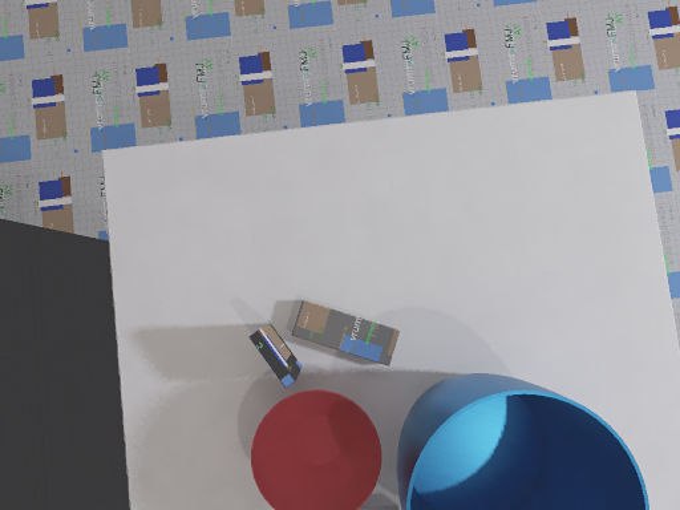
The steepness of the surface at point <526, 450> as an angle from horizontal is 0 deg.
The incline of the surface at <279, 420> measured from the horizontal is 51 deg.
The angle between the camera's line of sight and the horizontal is 86 deg.
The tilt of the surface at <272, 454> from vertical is 41 deg.
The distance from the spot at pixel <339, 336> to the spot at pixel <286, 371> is 7 centimetres.
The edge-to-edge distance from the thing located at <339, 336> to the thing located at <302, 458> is 4 centimetres.
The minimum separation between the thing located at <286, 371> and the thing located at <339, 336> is 1 centimetre.
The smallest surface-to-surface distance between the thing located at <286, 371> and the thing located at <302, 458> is 1 centimetre.
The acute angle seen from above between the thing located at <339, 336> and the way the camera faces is 74 deg.
